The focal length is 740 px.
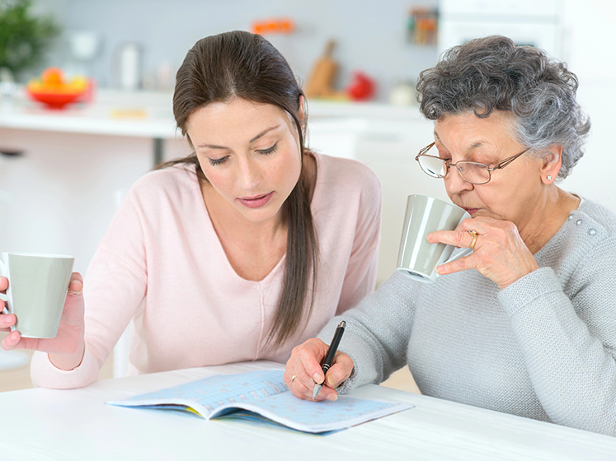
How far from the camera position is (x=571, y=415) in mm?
1003

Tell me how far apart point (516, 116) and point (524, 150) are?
2.1 inches

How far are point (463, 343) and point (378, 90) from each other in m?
4.03

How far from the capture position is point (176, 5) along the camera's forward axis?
5.93 m

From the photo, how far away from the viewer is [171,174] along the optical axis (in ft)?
4.74

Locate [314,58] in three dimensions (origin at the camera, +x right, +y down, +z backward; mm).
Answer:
(48, -1248, -5344)

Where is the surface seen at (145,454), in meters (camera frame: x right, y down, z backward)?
(-0.18, 0.25, -0.83)

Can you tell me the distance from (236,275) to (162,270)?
138 millimetres

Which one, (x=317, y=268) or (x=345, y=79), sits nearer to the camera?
(x=317, y=268)

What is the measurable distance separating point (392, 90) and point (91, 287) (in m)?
3.98

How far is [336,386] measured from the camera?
1.09 metres

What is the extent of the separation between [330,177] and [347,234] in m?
0.13

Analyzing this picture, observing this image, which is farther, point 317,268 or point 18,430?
point 317,268

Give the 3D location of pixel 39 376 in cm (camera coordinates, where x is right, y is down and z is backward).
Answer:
(-40, 22, -109)

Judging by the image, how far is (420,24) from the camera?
15.6 ft

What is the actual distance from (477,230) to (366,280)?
0.61 meters

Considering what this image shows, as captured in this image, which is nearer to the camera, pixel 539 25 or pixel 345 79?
pixel 539 25

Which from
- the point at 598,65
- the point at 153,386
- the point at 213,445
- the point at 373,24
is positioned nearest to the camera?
the point at 213,445

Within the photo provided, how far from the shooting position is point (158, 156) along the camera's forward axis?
2.97 metres

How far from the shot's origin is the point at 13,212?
3.76 metres

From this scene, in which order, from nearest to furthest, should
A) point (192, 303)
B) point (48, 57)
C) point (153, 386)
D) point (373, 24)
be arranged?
1. point (153, 386)
2. point (192, 303)
3. point (373, 24)
4. point (48, 57)

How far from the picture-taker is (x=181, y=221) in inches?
55.3

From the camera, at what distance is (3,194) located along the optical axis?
362 cm
